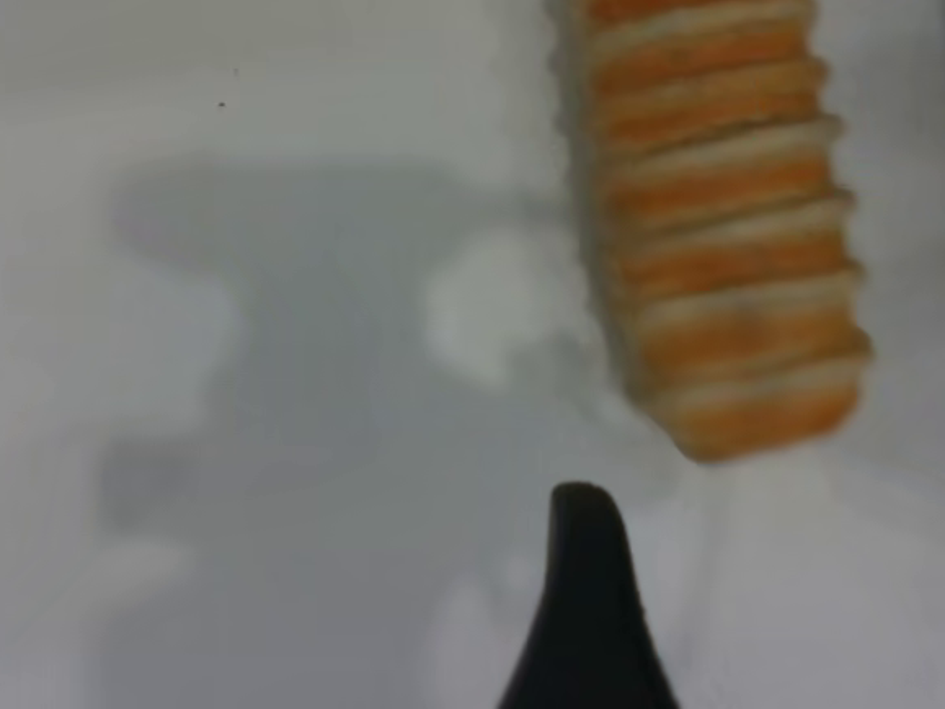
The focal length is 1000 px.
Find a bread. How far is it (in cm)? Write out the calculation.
Position in the image: (728, 275)
Edges: (592, 198), (832, 171)
Size in the image = √((832 − 592)² + (198 − 171)²) = 242 px
Actual size ≈ 5.9 cm
Distance from the camera = focal length × actual size ÷ size in the image = 1000 × 5.9 ÷ 242 = 24.4 cm
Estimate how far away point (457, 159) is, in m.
0.28
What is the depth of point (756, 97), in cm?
24.9
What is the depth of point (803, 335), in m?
0.25
